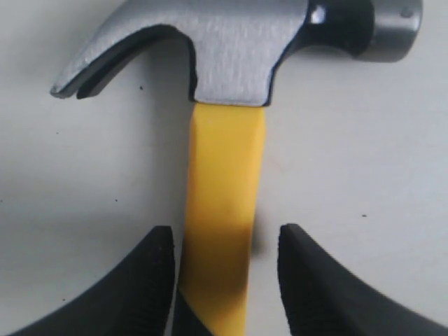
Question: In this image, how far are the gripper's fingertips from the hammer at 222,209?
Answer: My estimate: 0.020 m.

